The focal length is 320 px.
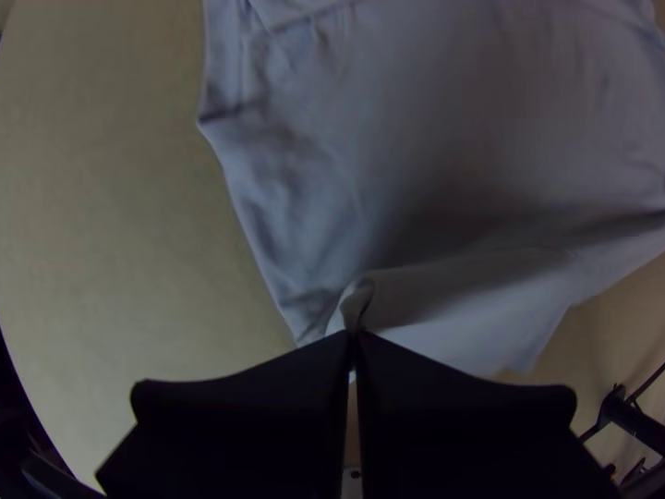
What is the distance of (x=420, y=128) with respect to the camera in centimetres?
18.9

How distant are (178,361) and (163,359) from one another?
0.01 metres

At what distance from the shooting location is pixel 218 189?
0.18 m

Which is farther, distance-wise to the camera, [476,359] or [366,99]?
[476,359]

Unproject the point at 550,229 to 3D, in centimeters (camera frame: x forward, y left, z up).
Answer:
(20.2, -16.4, 1.6)

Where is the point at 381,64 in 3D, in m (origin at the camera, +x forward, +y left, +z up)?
(0.182, -0.030, 0.121)

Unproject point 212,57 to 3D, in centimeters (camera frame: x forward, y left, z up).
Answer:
(17.2, 8.1, 12.6)

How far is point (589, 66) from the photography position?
19.6 centimetres

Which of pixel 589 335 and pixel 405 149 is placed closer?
pixel 405 149

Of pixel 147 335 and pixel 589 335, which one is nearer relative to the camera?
pixel 147 335

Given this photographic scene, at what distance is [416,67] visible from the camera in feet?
0.60

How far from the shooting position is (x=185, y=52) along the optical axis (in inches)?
6.74

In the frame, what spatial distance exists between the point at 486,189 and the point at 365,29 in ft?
0.45

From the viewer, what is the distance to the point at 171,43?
6.67 inches

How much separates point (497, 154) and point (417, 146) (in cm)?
6.1

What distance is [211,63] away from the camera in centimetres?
17.3

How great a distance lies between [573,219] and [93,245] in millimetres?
360

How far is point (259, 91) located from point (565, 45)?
279 millimetres

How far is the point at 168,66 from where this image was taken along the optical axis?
0.561 feet

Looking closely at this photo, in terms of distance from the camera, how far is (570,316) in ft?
0.69

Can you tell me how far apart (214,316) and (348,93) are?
161 millimetres
